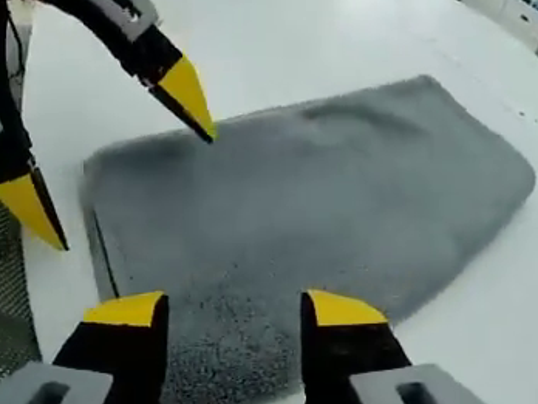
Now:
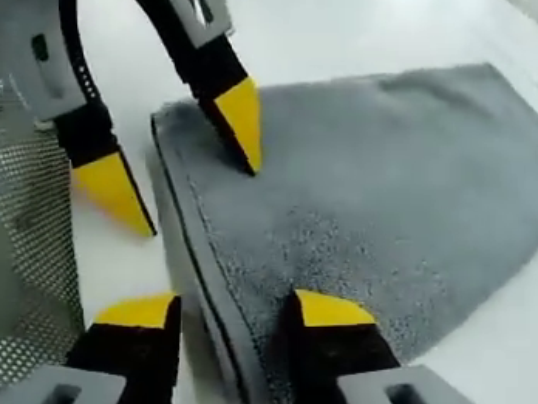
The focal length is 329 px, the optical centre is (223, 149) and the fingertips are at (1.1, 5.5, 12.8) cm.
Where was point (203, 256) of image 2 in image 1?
[122, 284]
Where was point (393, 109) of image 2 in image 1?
[318, 137]
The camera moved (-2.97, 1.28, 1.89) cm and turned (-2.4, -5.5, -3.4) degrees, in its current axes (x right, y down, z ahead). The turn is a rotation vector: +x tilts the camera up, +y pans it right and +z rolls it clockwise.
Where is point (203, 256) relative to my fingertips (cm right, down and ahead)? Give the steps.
Match in image 1: (122, 284)
Lens distortion: too large to triangulate
Estimated depth: about 13.3 cm
Right of the camera: about -0.9 cm
Down from the camera: about 4.5 cm
From the fingertips = (right, down, depth) - fingertips = (-0.9, 4.5, 13.3) - (1.1, 5.5, 12.8) = (-2.0, -1.0, 0.5) cm
If I closed now, would that point be between the fingertips? maybe
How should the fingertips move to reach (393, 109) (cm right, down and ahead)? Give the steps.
Match in image 1: (318, 137)
Lens distortion: too large to triangulate
Estimated depth: about 20.9 cm
Right of the camera: about 12.0 cm
Down from the camera: about -2.8 cm
From the fingertips = (right, down, depth) - fingertips = (12.0, -2.8, 20.9) - (1.1, 5.5, 12.8) = (10.9, -8.3, 8.1) cm
If I closed now, would that point be between the fingertips? no
